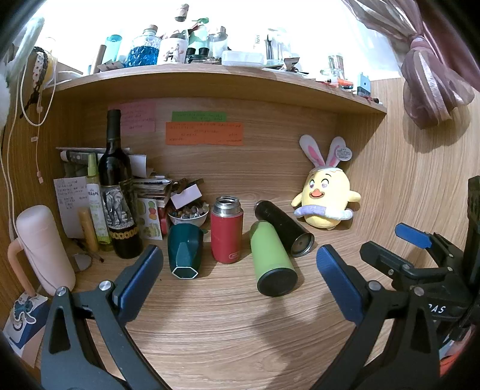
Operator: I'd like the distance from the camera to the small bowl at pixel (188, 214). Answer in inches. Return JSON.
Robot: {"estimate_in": 16.9}
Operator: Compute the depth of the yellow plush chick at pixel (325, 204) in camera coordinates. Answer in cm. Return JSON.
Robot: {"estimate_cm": 45.1}
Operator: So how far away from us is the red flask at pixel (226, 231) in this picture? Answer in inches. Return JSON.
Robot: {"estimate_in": 12.9}
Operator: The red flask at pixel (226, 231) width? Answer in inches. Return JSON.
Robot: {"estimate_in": 2.4}
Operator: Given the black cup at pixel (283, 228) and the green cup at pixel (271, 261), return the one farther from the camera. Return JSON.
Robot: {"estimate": "black cup"}
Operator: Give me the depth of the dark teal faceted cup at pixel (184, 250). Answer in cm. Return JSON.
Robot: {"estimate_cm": 30.0}
